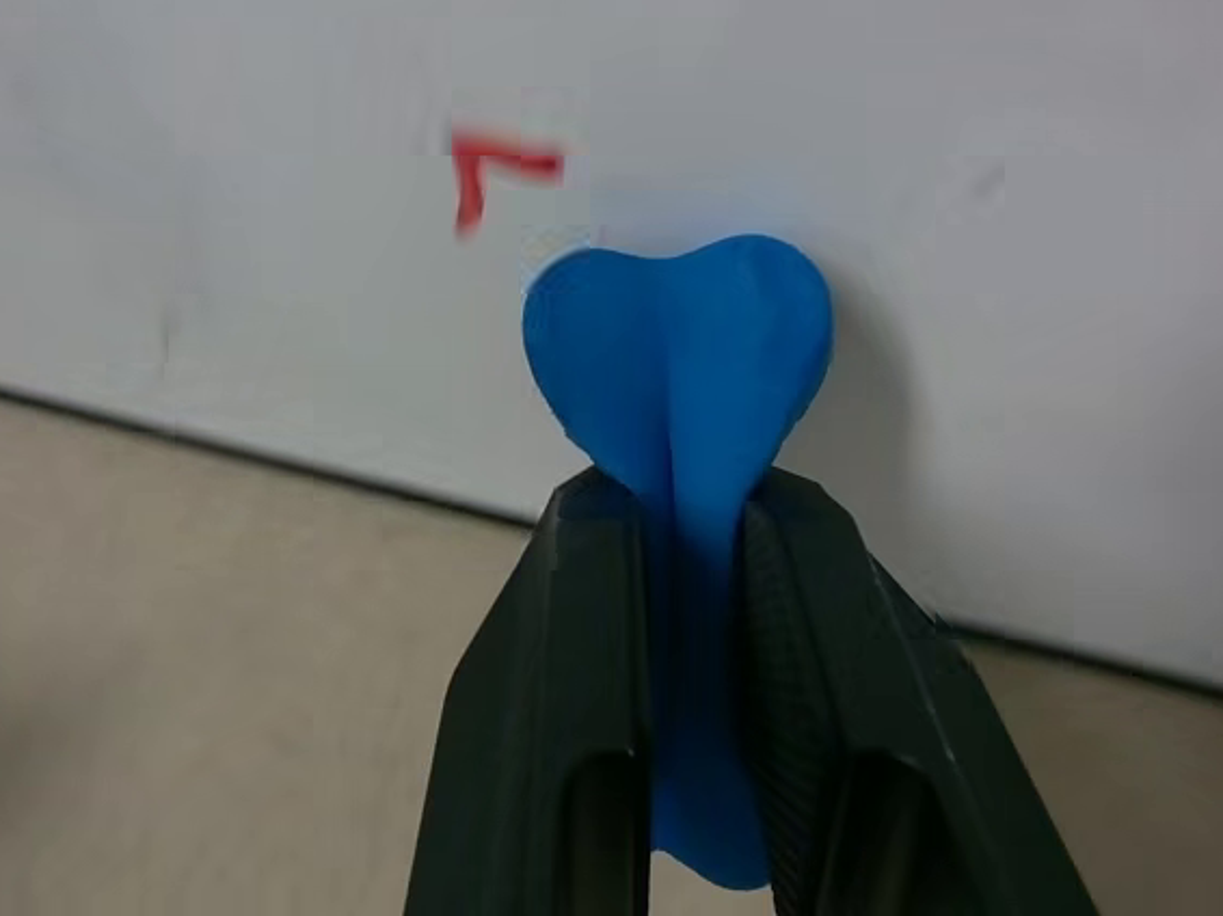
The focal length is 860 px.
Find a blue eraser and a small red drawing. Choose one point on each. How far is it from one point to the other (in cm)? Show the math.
Blue eraser: pixel (681, 353), depth ≈ 9.3 cm
Small red drawing: pixel (469, 156), depth ≈ 10.4 cm
Gap across the image ≈ 3.5 cm
Depth gap = 10.4 - 9.3 = 1.1 cm
Total distance = sqrt(gap across the image^2 + depth gap^2) = sqrt(3.5^2 + 1.1^2) = 3.7 cm
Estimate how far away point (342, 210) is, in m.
0.114
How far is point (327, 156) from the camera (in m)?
0.109
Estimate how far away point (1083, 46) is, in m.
0.078
